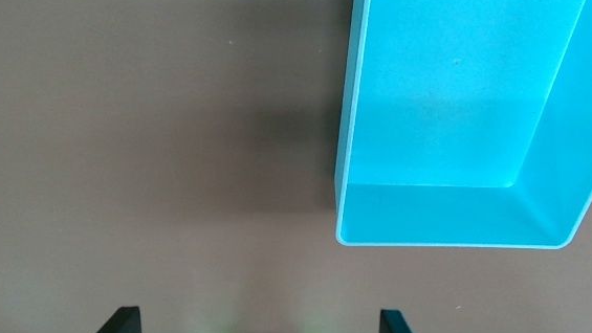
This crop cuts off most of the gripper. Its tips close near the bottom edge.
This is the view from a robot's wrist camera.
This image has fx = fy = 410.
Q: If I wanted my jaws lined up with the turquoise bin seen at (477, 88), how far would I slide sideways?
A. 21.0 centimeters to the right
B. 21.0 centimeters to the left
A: A. 21.0 centimeters to the right
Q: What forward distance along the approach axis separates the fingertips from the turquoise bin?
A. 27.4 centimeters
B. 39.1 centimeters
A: A. 27.4 centimeters
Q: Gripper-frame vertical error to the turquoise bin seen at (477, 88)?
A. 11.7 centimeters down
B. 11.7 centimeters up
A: B. 11.7 centimeters up
